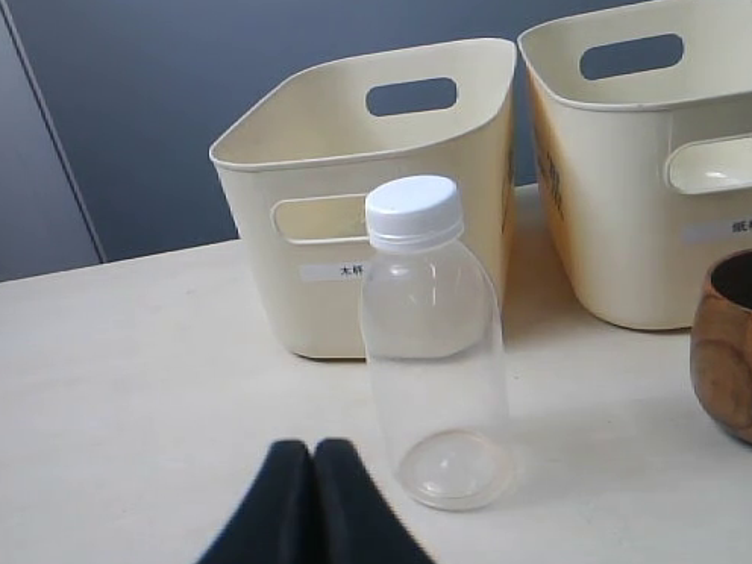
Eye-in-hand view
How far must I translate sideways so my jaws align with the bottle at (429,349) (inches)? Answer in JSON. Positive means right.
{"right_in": 2.1}

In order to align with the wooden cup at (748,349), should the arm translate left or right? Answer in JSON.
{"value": "right"}

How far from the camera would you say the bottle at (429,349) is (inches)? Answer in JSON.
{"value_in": 12.9}

